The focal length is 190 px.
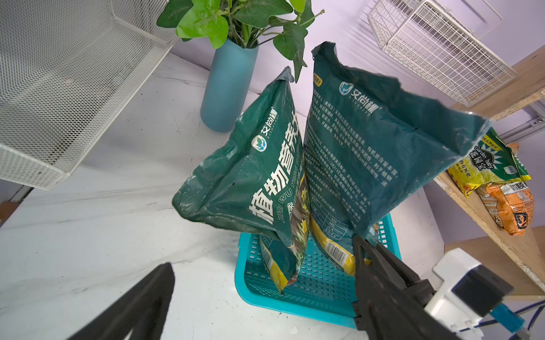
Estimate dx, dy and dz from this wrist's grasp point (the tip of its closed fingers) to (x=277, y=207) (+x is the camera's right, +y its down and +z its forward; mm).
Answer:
(7, -12, 101)

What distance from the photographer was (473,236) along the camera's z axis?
65.3cm

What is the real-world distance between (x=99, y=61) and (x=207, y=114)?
0.202 metres

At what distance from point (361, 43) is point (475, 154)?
34.8 cm

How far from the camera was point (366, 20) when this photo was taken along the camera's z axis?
0.458 meters

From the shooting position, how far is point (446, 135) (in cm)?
13.0

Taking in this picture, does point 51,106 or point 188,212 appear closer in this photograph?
point 188,212

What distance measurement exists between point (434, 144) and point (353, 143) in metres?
0.075

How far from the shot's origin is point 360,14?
1.480 ft

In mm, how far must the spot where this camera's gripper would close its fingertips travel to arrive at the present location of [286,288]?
315

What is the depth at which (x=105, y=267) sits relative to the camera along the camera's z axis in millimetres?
290

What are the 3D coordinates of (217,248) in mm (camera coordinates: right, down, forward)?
(-102, 146, 369)

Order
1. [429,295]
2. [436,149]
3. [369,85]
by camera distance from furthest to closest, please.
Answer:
[429,295] > [369,85] > [436,149]

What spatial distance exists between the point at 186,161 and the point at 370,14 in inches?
20.29

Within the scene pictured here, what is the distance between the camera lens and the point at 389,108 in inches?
6.74

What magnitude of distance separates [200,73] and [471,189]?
73.7 centimetres

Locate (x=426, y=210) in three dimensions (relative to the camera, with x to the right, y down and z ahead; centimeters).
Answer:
(61.2, 15.6, 74.6)

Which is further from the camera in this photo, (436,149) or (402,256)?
(402,256)

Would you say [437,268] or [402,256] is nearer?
[437,268]

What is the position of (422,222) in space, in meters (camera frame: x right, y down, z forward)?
(0.561, 0.188, 0.699)

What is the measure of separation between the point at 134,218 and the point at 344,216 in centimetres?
34.8

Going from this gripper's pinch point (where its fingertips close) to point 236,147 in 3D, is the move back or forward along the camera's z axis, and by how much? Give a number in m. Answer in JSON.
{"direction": "forward", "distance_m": 0.079}

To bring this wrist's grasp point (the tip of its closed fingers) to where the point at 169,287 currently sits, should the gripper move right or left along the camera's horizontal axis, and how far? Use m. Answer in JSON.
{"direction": "left", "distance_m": 0.048}

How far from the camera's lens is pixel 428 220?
28.42 inches

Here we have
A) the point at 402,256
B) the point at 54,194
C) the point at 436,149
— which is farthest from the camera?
the point at 402,256

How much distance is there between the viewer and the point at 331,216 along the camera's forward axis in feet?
0.903

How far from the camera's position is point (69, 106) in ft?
0.841
